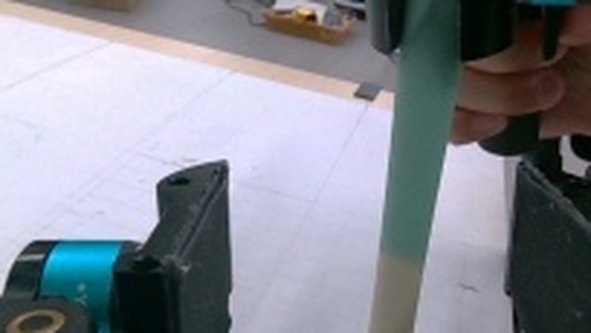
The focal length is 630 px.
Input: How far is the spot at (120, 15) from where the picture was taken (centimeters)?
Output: About 286.1 cm.
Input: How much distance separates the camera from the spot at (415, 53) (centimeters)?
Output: Around 13.1 cm.
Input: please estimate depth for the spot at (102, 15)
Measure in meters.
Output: About 2.822 m from the camera.
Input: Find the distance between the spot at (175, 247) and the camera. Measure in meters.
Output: Approximately 0.081 m.
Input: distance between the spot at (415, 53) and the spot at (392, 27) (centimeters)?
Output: 0.7 cm
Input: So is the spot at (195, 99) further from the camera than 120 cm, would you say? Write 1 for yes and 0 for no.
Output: 0
